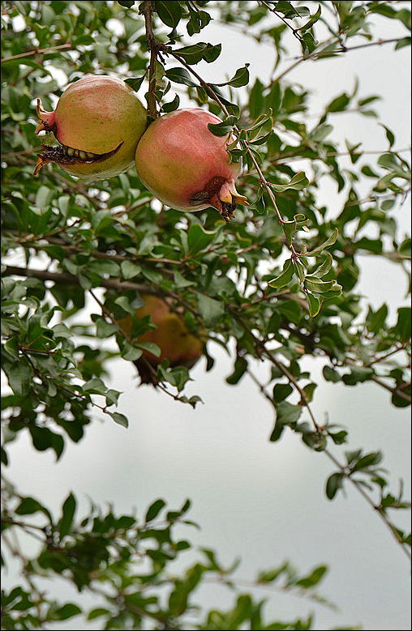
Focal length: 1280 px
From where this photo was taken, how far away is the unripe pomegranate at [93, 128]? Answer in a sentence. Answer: Its depth is about 97.6 cm.
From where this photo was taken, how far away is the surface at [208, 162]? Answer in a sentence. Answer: Its depth is about 97.6 cm.
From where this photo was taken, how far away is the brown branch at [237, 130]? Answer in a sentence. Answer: Its depth is about 98.5 cm.
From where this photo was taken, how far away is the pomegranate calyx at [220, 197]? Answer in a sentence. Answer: Its depth is about 98.5 cm.
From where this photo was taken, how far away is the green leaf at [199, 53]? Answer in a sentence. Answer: Its depth is about 101.2 cm.
